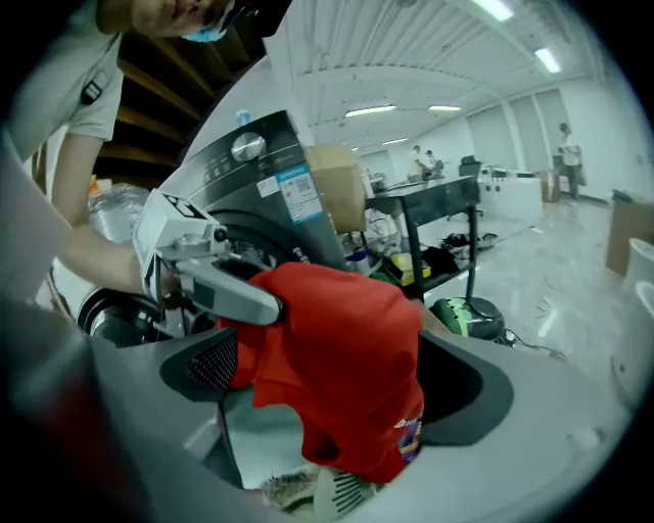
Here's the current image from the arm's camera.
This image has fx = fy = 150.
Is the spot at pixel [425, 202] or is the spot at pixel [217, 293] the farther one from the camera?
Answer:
The spot at pixel [425, 202].
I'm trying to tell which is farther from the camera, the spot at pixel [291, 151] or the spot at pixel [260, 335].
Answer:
The farther one is the spot at pixel [291, 151].
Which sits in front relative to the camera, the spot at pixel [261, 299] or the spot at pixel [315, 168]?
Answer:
The nearer one is the spot at pixel [261, 299].
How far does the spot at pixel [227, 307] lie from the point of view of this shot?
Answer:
Somewhere near 9.9 centimetres.
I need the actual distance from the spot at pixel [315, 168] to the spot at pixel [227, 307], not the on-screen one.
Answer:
I get 90.0 centimetres.
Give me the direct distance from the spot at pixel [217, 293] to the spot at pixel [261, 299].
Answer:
roughly 3.5 centimetres
